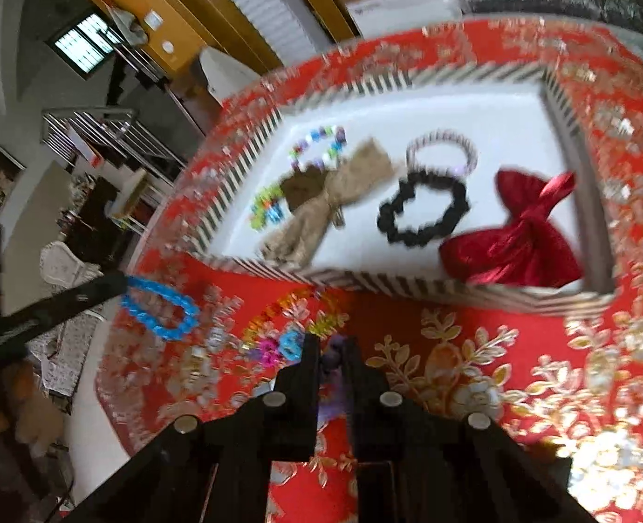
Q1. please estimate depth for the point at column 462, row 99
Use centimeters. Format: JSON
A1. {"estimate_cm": 22.6}

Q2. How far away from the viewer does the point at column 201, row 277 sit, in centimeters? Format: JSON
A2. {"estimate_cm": 29.5}

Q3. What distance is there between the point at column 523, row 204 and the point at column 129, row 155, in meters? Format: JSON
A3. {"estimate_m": 2.992}

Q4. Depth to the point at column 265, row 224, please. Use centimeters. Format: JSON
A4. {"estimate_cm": 26.9}

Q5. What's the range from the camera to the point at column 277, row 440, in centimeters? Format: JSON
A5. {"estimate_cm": 6.7}

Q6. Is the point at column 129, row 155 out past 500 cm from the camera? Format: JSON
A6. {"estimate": false}

